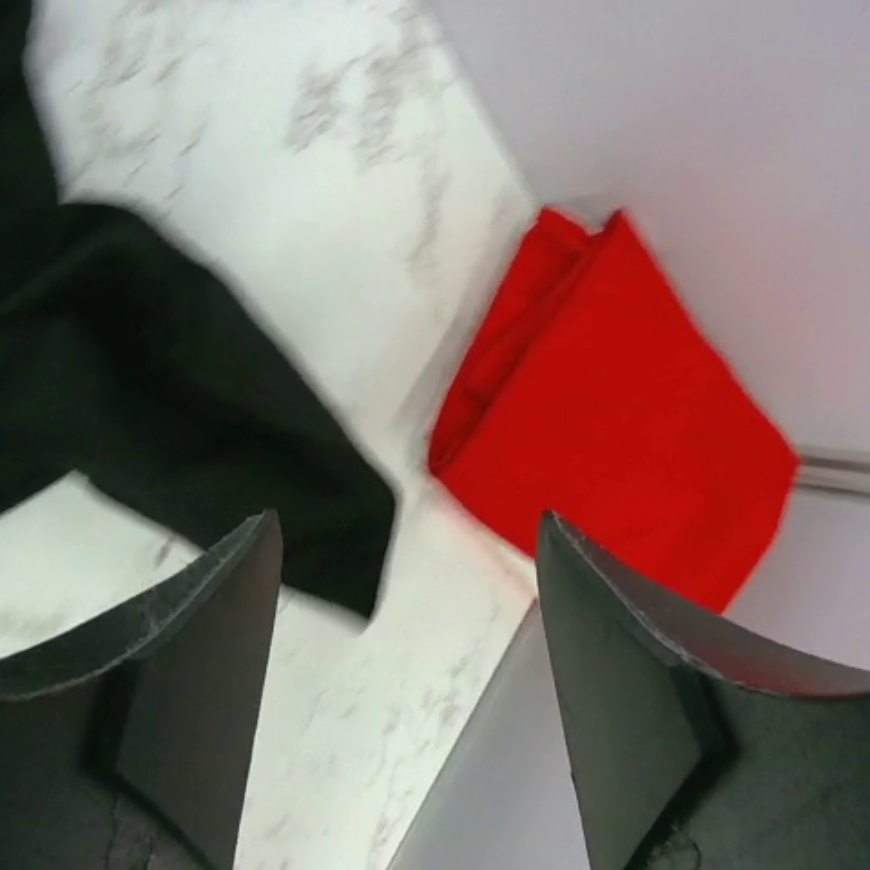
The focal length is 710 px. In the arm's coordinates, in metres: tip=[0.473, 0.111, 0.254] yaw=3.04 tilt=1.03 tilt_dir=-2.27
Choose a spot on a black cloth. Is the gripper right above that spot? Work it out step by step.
Black cloth: pixel (29, 339)
Spot straight below the gripper: (79, 461)
Gap right in the image: about -0.022 m
Gap up in the image: about 0.049 m
Image right, in the arm's axes = (cos(yaw), sin(yaw)) = (cos(3.04), sin(3.04)) = (-0.995, 0.101)
Image up, in the arm's axes = (-sin(yaw), cos(yaw)) = (-0.101, -0.995)
Move = gap right * image right + gap up * image up = -0.022 * (-0.995, 0.101) + 0.049 * (-0.101, -0.995) = (0.017, -0.051) m
New position = tip + move = (0.473, 0.111) + (0.017, -0.051) = (0.490, 0.060) m
Distance to move = sqrt(0.017^2 + (-0.051)^2) = 0.054 m
Lined up (within 0.02 m)? 0.054 >= 0.02, so no
